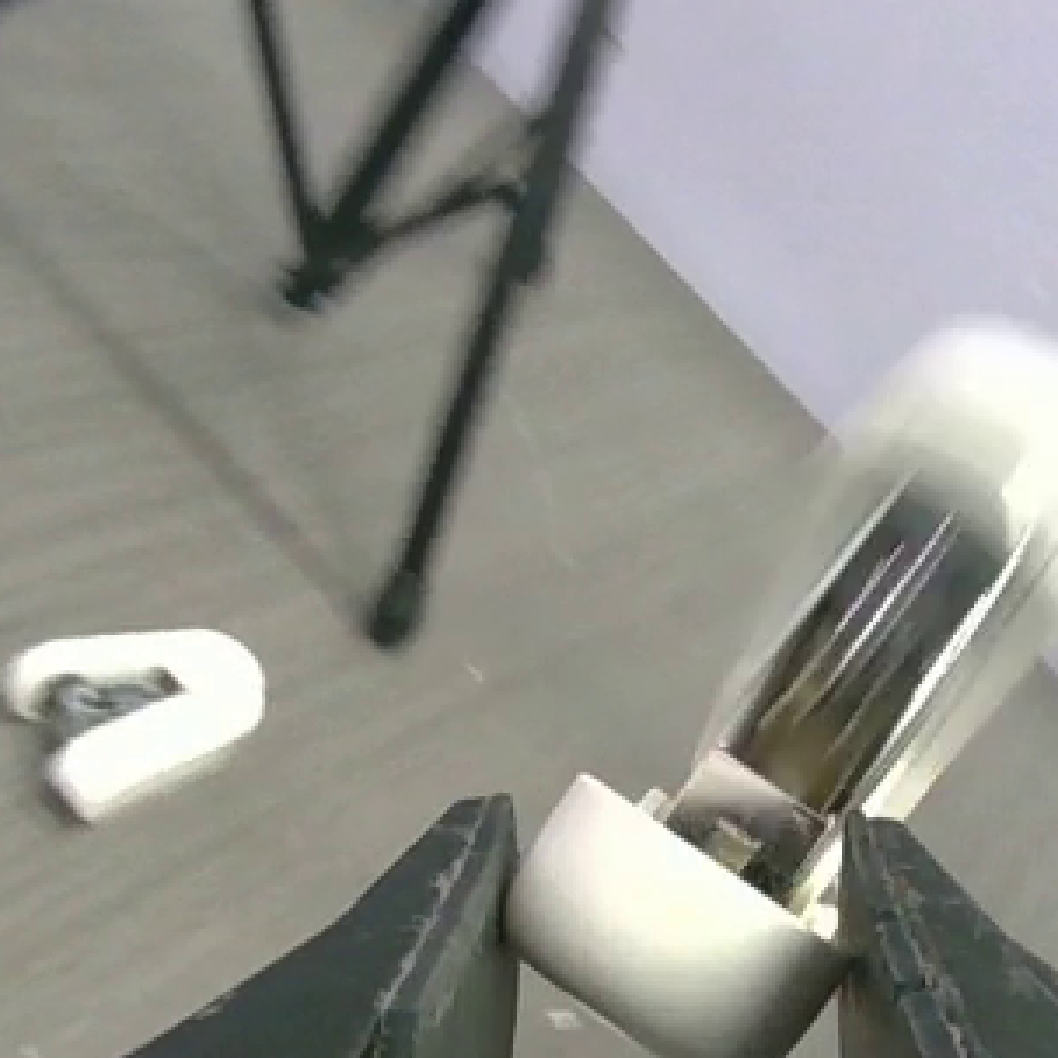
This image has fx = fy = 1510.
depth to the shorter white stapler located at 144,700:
0.419 m
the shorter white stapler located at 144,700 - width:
0.057 m
